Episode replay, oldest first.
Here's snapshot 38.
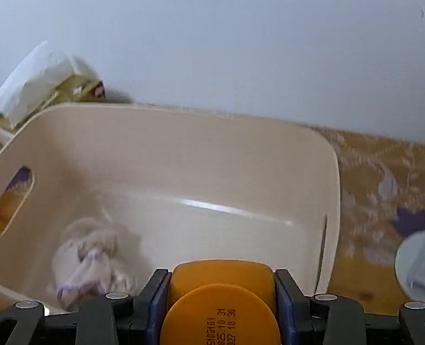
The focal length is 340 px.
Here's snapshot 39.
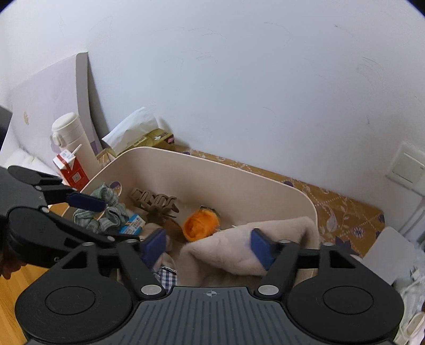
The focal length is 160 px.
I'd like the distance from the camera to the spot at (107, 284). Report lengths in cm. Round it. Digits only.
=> 5
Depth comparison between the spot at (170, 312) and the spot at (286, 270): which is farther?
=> spot at (286, 270)
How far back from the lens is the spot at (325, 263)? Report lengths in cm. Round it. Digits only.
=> 6
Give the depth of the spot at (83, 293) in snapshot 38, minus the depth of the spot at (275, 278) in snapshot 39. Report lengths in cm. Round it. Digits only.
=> 20
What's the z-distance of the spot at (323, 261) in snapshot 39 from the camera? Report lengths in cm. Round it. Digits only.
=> 6
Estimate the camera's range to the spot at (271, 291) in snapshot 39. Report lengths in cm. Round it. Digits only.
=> 5
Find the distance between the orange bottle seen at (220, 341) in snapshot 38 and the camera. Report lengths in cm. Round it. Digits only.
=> 9
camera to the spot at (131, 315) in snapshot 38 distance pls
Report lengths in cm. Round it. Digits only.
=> 9
